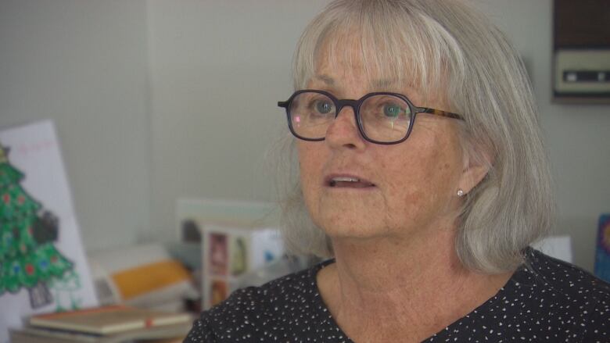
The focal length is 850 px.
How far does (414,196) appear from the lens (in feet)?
3.78

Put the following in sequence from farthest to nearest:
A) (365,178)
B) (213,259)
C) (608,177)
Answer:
(213,259), (608,177), (365,178)

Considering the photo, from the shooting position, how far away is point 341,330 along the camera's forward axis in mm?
1275

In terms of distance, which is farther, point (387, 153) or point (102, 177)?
point (102, 177)

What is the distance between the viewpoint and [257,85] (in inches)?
91.7

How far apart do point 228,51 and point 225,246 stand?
1.78 feet

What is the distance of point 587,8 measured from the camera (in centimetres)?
179

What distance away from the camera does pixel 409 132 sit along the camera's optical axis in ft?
3.71

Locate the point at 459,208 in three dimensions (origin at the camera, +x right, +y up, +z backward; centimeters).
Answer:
(23, -5, -125)

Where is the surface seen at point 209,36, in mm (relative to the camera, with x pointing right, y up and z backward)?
(-268, 378, -2385)

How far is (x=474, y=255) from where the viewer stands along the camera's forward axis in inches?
47.8

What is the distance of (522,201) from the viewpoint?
1242 millimetres

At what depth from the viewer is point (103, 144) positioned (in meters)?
2.34

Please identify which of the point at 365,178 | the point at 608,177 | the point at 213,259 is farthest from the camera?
the point at 213,259

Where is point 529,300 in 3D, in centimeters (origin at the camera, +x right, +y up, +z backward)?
(32, -18, -121)

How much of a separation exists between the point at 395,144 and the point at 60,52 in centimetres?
132

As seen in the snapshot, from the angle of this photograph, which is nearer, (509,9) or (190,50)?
(509,9)

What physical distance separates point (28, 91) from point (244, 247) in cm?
66

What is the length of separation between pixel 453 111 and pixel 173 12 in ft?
4.68

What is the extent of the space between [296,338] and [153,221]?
1.30 m

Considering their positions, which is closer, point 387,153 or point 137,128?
point 387,153

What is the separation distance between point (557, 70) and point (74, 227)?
1138 mm

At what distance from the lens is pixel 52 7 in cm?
217
